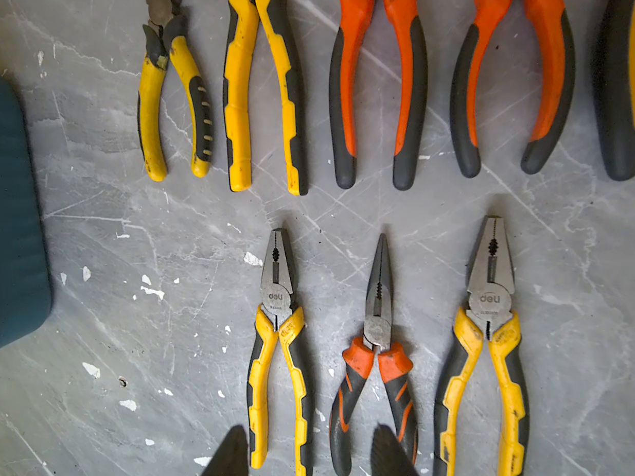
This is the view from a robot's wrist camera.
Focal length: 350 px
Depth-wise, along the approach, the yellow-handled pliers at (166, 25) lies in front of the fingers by 20.4 cm.
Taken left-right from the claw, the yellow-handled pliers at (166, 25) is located 9.2 cm to the left.
